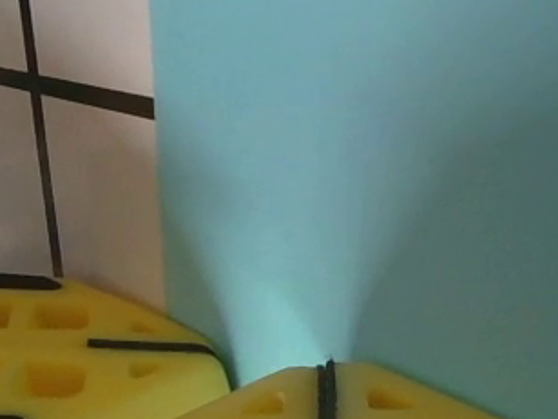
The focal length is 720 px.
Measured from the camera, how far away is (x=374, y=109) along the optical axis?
92 millimetres

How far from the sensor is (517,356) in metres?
0.09

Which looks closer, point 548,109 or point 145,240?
point 548,109

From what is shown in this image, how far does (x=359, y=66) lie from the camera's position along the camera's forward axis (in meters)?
0.09

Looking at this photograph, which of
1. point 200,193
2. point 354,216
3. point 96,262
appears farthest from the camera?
point 96,262

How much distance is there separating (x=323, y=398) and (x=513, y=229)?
29 millimetres

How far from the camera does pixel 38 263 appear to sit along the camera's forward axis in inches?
6.50

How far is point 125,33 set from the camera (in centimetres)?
12.1

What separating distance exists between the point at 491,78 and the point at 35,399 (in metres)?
0.08

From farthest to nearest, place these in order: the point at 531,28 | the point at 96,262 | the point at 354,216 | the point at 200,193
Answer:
the point at 96,262
the point at 200,193
the point at 354,216
the point at 531,28

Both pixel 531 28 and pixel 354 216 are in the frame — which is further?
pixel 354 216

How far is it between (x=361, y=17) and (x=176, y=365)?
2.57 inches

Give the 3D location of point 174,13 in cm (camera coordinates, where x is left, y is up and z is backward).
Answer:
(1.6, 3.1, -11.2)

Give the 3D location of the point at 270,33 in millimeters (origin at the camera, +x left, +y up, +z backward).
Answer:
(1, 25, -100)

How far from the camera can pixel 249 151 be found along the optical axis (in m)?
0.11

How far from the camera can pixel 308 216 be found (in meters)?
0.10

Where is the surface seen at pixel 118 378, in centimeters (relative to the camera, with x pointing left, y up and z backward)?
(2.5, -2.6, -11.5)

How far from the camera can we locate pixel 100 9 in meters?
0.12

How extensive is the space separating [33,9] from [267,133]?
0.203ft

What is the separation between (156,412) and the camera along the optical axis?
0.375ft

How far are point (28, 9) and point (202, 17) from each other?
4.9 cm

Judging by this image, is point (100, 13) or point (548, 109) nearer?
point (548, 109)
